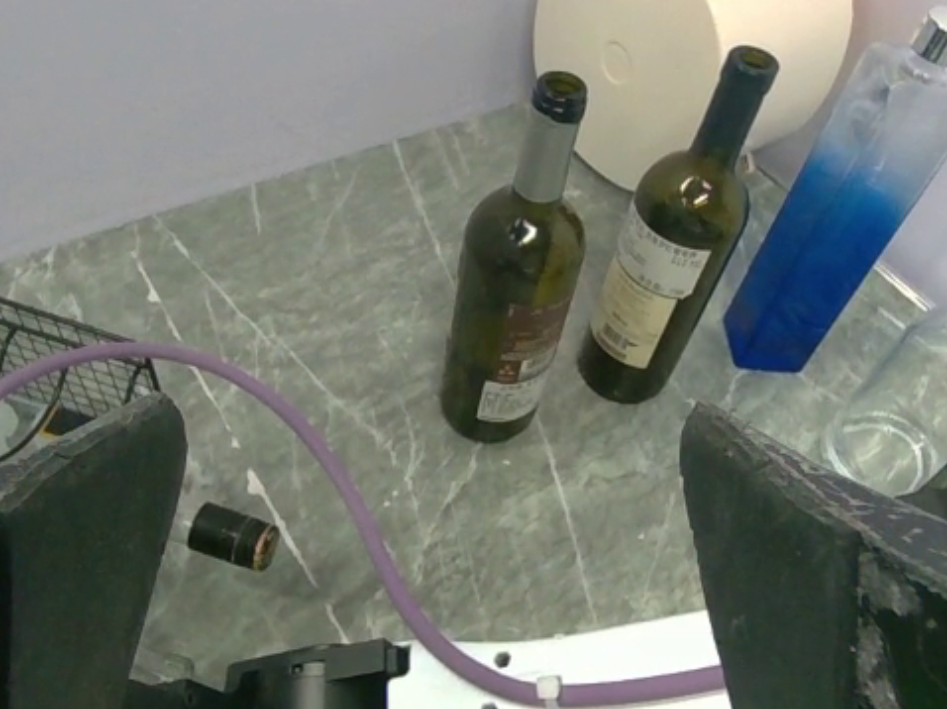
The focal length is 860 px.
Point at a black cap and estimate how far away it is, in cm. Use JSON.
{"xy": [557, 90], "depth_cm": 44.7}
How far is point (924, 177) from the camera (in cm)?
54.9
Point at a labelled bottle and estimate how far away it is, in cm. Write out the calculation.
Pixel: (522, 242)
Endpoints: (464, 241), (577, 271)
Size in pixels = √((577 - 464)² + (271 - 241)²) = 117 px
Actual size ≈ 7.0 cm
Distance = focal length × actual size / size in pixels = 860 × 7.0 / 117 = 51.5 cm
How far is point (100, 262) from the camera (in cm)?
70.6
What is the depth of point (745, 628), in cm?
11.8
